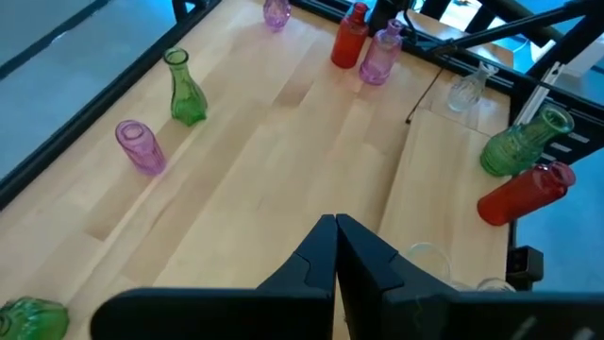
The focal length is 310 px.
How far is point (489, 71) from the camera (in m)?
0.585
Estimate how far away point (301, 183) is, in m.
0.520
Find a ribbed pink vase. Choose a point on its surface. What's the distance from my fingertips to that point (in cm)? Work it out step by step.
Where the fingertips would meet: at (332, 226), depth ≈ 11.0 cm
Ribbed pink vase: at (137, 141), depth ≈ 42.5 cm
Forward = object depth − fingertip depth = 42.5 − 11.0 = 31.5 cm
Right of the fingertips ≈ -24.4 cm
Down from the fingertips ≈ -6.3 cm
Total distance = √(forward² + right² + down²) = √(31.5² + (-24.4)² + (-6.3)²) = 40.3 cm
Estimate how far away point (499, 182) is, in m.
0.528
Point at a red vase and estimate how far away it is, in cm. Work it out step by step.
Pixel: (538, 188)
Opposite edges: (518, 176), (534, 209)
Size in the image = √((534 − 518)² + (209 − 176)²) = 37 px
Actual size ≈ 5.0 cm
Depth = focal length × actual size / size in the image = 310 × 5.0 / 37 = 41.9 cm
